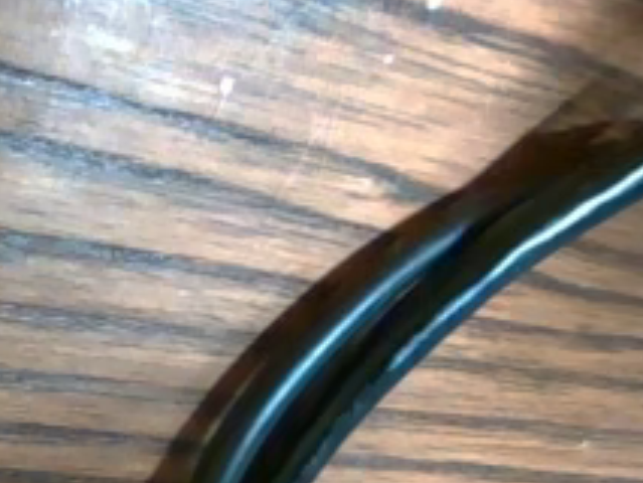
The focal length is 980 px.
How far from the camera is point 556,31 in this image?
9.3 centimetres

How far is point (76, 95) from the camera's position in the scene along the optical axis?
74mm

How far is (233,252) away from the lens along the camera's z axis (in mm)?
84

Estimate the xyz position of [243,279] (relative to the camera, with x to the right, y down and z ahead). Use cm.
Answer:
(-0.7, 0.3, 8.5)

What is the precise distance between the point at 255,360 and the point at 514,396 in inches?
1.20

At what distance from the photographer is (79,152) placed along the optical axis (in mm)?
76

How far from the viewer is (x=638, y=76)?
0.324 feet

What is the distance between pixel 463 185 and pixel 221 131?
0.03 metres

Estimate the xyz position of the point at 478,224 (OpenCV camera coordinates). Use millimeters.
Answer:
(14, -1, 93)

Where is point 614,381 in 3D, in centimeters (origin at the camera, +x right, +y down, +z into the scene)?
(3.1, 1.5, 11.0)

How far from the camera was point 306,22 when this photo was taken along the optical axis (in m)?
0.08

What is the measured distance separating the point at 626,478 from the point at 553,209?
4.0 cm

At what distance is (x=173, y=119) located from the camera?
0.08 meters

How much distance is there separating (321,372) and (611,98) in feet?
0.12

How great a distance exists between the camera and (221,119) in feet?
0.26

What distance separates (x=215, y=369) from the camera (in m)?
0.09

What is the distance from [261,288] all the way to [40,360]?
20 millimetres
